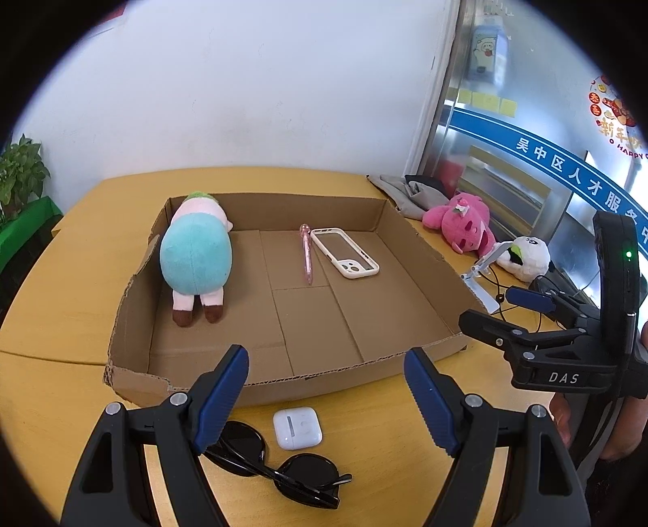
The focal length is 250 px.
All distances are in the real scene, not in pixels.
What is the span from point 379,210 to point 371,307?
251mm

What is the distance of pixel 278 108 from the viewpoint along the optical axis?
2.308 ft

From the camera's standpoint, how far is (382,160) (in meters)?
0.951

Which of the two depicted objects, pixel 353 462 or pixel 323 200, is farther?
pixel 323 200

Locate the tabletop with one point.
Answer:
[61, 405]

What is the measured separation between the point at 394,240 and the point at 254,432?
0.419m

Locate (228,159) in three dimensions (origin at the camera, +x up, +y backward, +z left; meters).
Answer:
(0.434, -0.777, 0.351)

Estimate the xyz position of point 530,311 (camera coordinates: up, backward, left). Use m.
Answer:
(-0.078, -0.451, -0.498)

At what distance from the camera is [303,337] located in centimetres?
29.8

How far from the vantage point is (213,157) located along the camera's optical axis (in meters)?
0.753

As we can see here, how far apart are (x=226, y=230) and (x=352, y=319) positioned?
0.209m

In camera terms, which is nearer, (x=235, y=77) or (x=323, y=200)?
(x=323, y=200)

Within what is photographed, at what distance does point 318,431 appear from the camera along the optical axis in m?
0.207

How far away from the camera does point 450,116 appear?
0.820 m

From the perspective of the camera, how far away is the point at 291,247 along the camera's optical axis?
17.30 inches

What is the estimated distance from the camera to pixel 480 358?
32.6 centimetres

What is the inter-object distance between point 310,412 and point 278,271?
8.87 inches

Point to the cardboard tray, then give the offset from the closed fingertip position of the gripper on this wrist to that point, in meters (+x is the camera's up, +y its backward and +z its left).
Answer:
(284,383), offset (-0.045, -0.047, 0.031)

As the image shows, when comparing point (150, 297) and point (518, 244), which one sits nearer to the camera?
point (150, 297)
